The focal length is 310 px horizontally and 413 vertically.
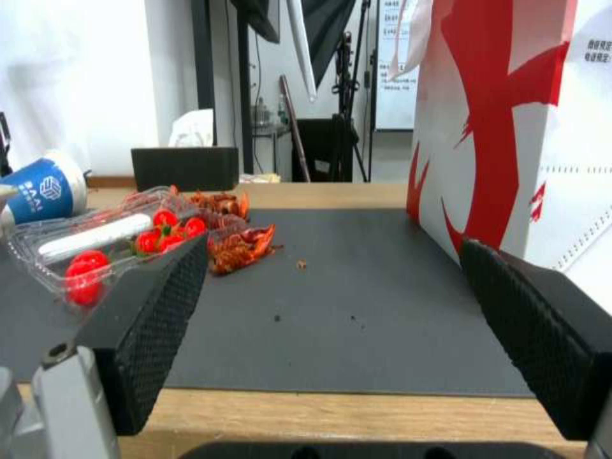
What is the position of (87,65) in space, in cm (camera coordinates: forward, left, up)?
(78.3, 56.4, 31.3)

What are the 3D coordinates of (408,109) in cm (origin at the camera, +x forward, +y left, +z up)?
(247.8, -81.5, 72.0)

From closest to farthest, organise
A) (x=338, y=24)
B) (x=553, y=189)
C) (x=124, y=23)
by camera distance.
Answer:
(x=553, y=189) → (x=124, y=23) → (x=338, y=24)

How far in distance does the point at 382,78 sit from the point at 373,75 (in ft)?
0.259

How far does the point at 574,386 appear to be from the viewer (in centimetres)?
7.1

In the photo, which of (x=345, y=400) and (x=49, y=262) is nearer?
(x=345, y=400)

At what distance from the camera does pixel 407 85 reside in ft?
7.985

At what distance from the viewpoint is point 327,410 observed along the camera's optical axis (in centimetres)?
18.6

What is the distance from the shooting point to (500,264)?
0.097 metres

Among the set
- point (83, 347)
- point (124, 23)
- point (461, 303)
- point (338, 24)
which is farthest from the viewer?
point (338, 24)

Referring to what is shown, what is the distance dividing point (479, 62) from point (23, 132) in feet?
3.560

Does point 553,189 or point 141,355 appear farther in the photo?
point 553,189

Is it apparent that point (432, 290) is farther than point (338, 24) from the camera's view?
No

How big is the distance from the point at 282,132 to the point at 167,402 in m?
1.927

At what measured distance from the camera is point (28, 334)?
25.6cm

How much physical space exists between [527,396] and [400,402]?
0.254ft

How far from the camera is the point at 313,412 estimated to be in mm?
185

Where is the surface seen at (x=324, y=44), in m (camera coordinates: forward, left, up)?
(1.284, -0.069, 0.579)

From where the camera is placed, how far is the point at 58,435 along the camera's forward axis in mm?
55

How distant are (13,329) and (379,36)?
2.541 metres

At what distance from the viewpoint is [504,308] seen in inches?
3.77

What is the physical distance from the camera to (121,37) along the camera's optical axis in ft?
2.503

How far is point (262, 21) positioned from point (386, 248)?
1100mm
